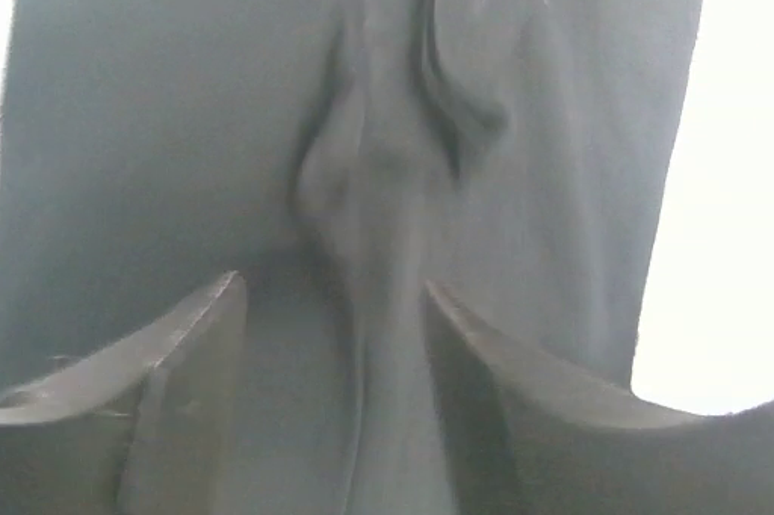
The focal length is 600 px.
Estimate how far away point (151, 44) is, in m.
0.161
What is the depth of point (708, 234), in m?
0.246
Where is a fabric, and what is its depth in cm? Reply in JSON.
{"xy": [346, 80], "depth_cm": 17.6}
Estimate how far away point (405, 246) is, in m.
0.186
